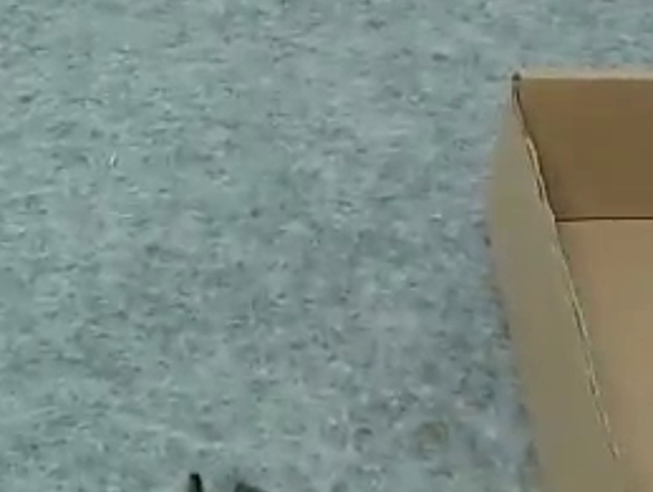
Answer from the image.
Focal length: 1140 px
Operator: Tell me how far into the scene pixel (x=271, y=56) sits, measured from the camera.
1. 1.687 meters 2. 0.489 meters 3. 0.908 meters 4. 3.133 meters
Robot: 2
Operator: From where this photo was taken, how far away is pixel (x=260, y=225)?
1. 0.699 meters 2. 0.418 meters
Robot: 2
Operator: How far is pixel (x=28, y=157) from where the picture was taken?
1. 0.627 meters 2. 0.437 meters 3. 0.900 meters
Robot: 2
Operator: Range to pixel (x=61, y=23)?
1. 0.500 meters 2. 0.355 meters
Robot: 1
